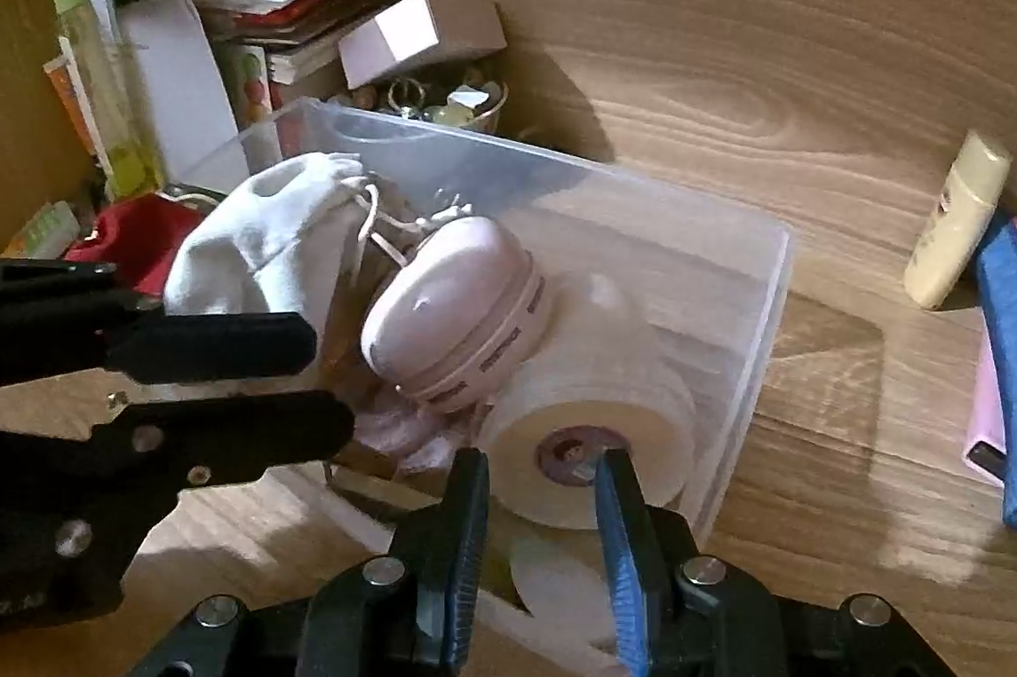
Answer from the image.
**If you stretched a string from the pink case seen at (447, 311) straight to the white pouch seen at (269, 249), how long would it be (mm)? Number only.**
55

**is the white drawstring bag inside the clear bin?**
yes, it's in the bin

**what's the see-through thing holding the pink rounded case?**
it's a clear plastic storage bin.

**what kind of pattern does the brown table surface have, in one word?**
woodgrain

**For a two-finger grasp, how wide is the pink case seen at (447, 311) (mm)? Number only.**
56

